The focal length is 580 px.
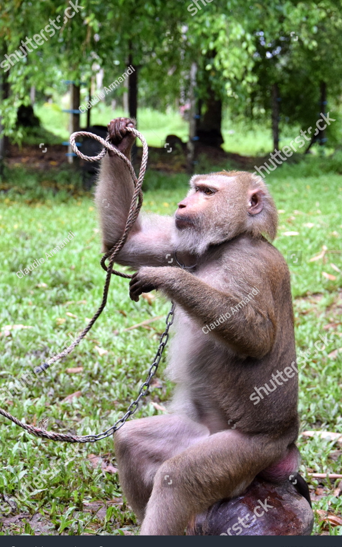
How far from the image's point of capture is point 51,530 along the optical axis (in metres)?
3.38

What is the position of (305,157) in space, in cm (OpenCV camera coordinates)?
(430, -370, 1858)

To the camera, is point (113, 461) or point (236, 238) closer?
point (236, 238)

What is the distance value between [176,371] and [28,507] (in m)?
1.30

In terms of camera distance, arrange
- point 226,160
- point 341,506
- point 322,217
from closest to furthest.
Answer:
point 341,506 → point 322,217 → point 226,160

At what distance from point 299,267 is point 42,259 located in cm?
333

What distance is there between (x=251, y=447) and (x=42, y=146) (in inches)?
594

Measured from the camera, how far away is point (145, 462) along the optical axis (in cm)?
325

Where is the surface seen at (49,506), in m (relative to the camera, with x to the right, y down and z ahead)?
(-0.75, 1.45, 3.61)

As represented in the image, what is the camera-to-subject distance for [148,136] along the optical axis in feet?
91.5

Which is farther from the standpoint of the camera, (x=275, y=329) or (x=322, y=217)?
(x=322, y=217)

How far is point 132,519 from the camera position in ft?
11.7

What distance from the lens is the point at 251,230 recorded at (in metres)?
3.19

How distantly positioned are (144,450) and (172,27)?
37.6ft

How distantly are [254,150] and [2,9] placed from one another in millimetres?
16119

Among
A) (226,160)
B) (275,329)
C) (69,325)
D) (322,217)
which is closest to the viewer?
(275,329)

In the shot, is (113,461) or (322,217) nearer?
(113,461)

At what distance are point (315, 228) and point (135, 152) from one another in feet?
16.2

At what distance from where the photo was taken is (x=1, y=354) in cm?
526

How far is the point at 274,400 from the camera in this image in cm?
298

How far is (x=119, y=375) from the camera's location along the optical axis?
5.11m

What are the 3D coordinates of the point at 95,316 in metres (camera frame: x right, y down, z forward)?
(-0.45, 0.25, 3.45)

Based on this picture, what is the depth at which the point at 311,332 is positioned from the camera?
5899 mm
